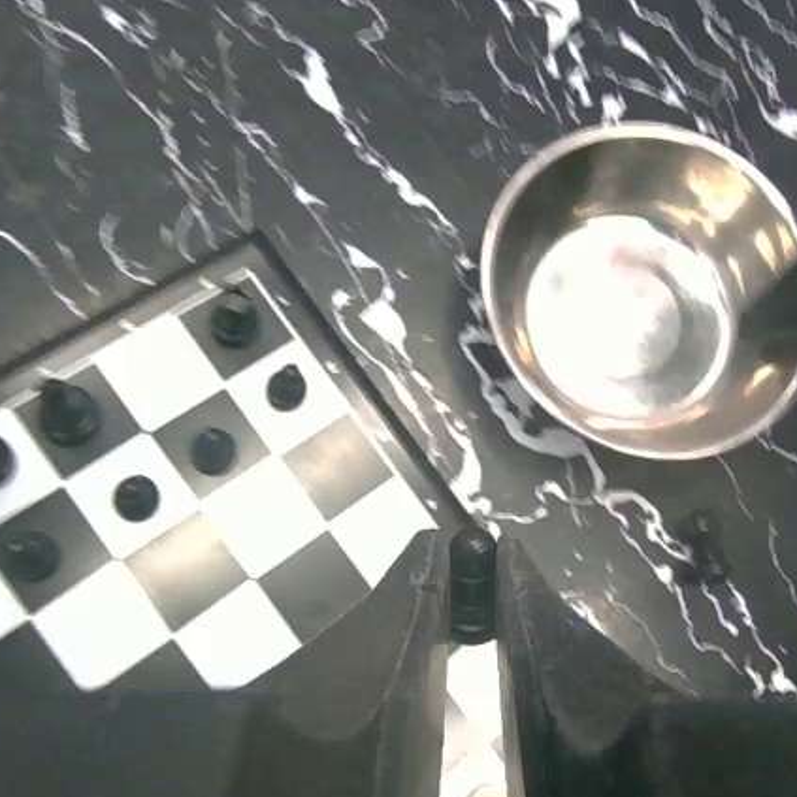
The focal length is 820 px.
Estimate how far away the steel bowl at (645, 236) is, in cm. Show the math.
Real size ≈ 13.7 cm
Opposite edges: (640, 124), (645, 456)
Size in the image = √((645 − 640)² + (456 − 124)²) = 332 px
Distance from the camera = focal length × real size / size in the image = 820 × 13.7 / 332 = 33.8 cm
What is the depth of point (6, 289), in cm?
29.6
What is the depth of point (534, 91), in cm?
37.6
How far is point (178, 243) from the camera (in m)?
0.317
